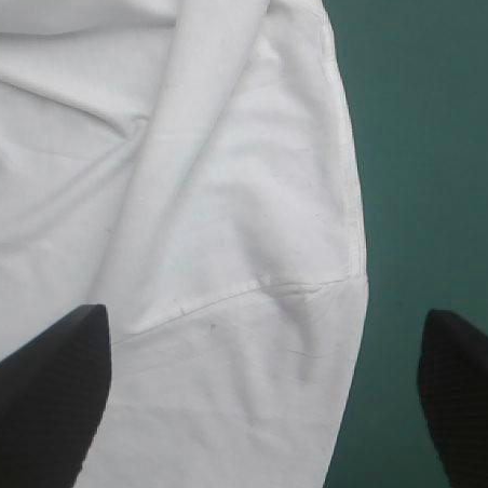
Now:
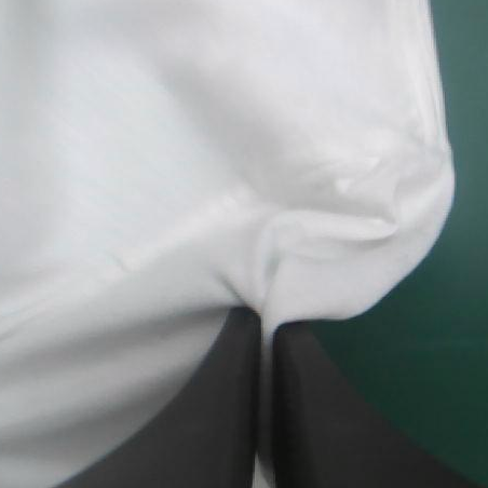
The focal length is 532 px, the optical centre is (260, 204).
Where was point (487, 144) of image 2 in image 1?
[387, 286]
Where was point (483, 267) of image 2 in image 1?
[379, 350]
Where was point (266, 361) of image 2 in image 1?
on the gripper
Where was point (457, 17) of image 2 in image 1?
[378, 226]
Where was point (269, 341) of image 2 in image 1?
on the gripper
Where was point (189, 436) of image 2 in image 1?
on the gripper
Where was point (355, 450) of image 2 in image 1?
on the gripper
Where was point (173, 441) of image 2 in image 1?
on the gripper
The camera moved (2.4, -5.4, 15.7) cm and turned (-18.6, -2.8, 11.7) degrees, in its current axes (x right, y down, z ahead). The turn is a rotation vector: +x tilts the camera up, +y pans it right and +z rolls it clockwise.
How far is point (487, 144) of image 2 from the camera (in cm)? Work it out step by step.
Same point in image 1: (387, 286)
Lens distortion: small
With the camera's turn undone = (387, 286) rotated by (18.6, 2.8, -11.7) degrees = (413, 82)
Parallax in x = 413 - 487 = -74 px
Pixels from centre = 413 - 260 = 153 px
Depth = (focal length · move right - pixels from centre · move ahead) / parallax = (532 · 2.4 - 153 · 15.7) / (-74) = (1276.8 - 2402.1) / (-74) = -1125.3 / (-74) = 15.2 cm
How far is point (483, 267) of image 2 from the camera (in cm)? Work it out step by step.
Same point in image 1: (379, 350)
Lens distortion: small
With the camera's turn undone = (379, 350) rotated by (18.6, 2.8, -11.7) degrees = (412, 146)
Parallax in y = 146 - 267 = -121 px
Pixels from centre = 146 - 204 = -58 px
Depth = (focal length · move down - pixels from centre · move ahead) / parallax = (532 · (-5.4) - (-58) · 15.7) / (-121) = (-2872.8 - (-910.6)) / (-121) = -1962.2 / (-121) = 16.2 cm
